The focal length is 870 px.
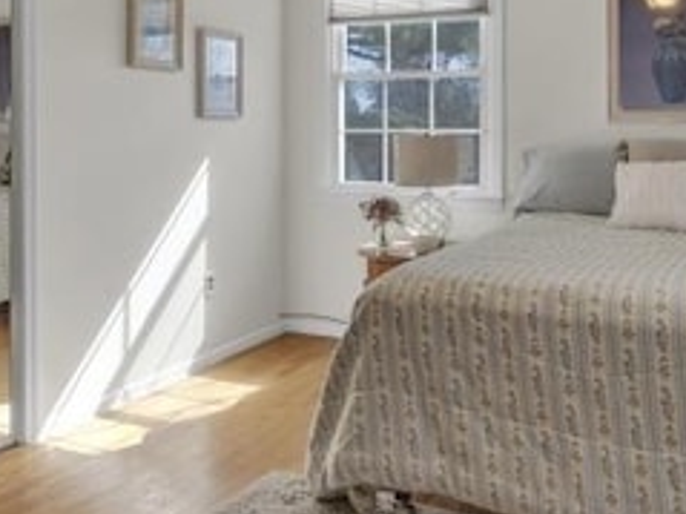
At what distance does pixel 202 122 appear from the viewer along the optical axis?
4184 millimetres

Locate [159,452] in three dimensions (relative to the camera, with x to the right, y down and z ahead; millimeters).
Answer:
(-681, 700, 3286)

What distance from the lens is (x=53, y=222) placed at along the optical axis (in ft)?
10.9

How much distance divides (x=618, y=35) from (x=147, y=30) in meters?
2.14

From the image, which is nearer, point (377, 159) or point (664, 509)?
point (664, 509)

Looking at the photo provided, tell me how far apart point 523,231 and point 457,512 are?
110 cm

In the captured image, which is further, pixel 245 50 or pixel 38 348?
pixel 245 50

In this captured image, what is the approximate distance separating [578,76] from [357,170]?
1295 millimetres

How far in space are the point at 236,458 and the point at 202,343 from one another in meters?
1.23

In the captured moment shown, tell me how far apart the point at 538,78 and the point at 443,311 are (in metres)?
2.17

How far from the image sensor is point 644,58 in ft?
12.8

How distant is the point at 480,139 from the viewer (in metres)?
4.36

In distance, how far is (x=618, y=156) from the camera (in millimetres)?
3760

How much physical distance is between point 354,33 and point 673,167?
1.90 meters

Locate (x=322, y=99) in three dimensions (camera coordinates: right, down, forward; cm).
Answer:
(-12, -88, 472)

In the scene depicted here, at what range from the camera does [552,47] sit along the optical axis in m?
4.12

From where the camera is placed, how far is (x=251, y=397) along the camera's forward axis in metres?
3.94

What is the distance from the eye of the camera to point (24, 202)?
319 cm

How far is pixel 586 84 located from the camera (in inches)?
160

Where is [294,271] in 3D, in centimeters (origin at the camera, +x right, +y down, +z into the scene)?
(-28, 6, 498)

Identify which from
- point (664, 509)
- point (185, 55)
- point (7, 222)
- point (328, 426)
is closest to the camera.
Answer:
point (664, 509)

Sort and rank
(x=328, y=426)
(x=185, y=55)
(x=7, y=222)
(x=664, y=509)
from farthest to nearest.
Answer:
(x=185, y=55) → (x=7, y=222) → (x=328, y=426) → (x=664, y=509)

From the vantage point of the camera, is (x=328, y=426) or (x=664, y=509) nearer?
(x=664, y=509)
